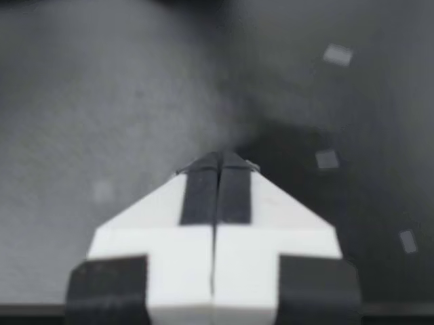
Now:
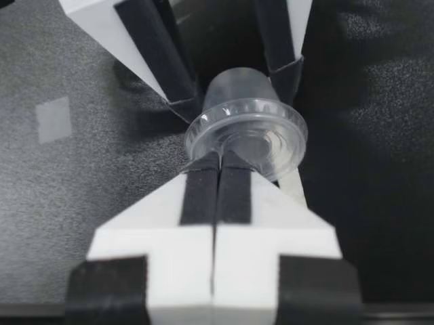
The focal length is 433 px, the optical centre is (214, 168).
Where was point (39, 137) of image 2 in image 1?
[94, 196]
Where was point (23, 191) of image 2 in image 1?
[81, 222]
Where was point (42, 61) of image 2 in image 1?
[101, 158]
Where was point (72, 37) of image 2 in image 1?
[120, 149]
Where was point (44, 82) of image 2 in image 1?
[101, 169]
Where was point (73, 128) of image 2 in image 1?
[114, 193]
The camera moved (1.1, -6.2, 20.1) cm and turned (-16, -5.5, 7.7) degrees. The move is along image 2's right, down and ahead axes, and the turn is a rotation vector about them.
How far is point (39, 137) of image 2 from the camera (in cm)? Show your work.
Same point in image 1: (94, 196)
Lens distortion: small
Without the rotation = (94, 196) rotated by (16, 5.5, -7.7) degrees = (133, 88)
Parallax in x = 133 − 39 = 94 px
Pixels from centre = 133 − 214 = -81 px
Depth = (focal length × move right − pixels from centre × move ahead) / parallax = (433 × 1.1 − (-81) × 20.1) / 94 = (476.3 − (-1628.1)) / 94 = 2104.4 / 94 = 22.4 cm
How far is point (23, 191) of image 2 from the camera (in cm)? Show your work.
Same point in image 1: (81, 222)
Lens distortion: small
Without the rotation = (81, 222) rotated by (16, 5.5, -7.7) degrees = (126, 115)
Parallax in x = 126 − 23 = 103 px
Pixels from centre = 126 − 214 = -88 px
Depth = (focal length × move right − pixels from centre × move ahead) / parallax = (433 × 1.1 − (-88) × 20.1) / 103 = (476.3 − (-1768.8)) / 103 = 2245.1 / 103 = 21.8 cm
